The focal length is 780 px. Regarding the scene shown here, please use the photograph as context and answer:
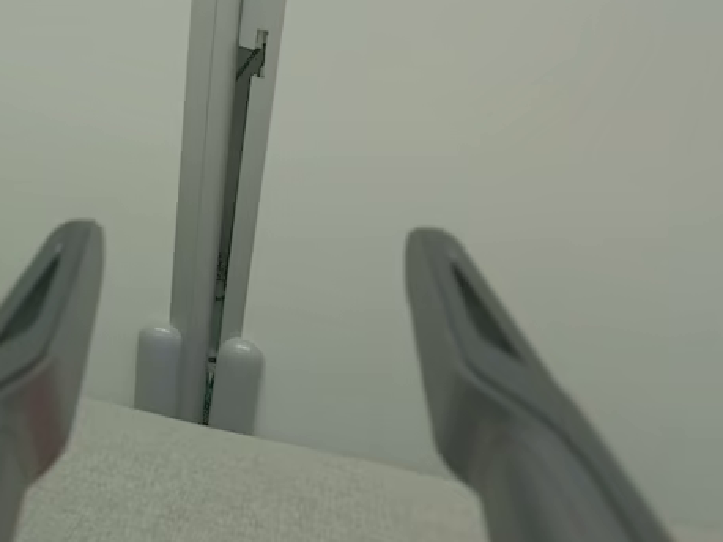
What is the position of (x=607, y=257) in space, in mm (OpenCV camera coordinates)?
(174, -11, 579)

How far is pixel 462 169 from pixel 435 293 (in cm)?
47.3

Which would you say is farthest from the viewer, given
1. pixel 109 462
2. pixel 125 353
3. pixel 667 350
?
pixel 125 353

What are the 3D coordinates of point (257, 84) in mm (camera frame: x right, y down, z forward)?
(-76, -136, 545)

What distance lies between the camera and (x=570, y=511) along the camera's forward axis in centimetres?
7.2

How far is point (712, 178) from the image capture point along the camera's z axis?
54.5 cm

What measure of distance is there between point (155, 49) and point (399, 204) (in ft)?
0.70

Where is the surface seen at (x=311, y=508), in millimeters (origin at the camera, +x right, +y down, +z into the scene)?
(-23, 101, 339)

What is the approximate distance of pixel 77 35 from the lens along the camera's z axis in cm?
53.7

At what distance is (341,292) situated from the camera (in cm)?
61.4

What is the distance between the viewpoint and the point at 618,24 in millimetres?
505

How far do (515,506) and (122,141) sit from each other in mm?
550

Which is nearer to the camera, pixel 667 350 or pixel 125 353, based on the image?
pixel 667 350

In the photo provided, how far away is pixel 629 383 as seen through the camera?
0.62m

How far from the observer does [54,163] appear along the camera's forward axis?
1.916 feet

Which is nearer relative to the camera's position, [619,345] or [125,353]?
[619,345]

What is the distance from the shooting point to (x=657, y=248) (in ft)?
1.88

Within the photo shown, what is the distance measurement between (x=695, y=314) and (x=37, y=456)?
0.58 meters

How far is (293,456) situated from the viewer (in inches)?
15.10

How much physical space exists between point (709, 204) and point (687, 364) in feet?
0.42

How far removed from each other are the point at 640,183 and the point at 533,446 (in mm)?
511

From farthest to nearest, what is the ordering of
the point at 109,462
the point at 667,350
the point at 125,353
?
the point at 125,353 > the point at 667,350 > the point at 109,462
